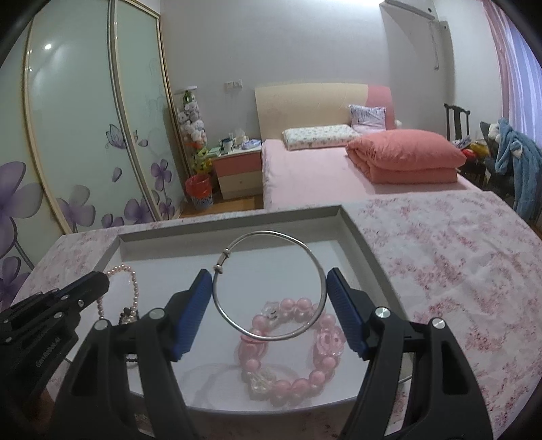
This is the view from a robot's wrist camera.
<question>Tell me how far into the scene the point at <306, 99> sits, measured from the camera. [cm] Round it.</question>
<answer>177 centimeters</answer>
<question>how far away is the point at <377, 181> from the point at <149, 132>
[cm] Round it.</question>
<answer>173 centimeters</answer>
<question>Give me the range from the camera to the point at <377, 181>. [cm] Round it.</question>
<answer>101 centimeters</answer>
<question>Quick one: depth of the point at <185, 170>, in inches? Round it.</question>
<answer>83 inches</answer>
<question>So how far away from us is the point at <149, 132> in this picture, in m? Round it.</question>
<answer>1.42 meters</answer>
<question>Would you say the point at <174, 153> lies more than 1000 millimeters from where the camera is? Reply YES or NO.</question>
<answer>YES</answer>
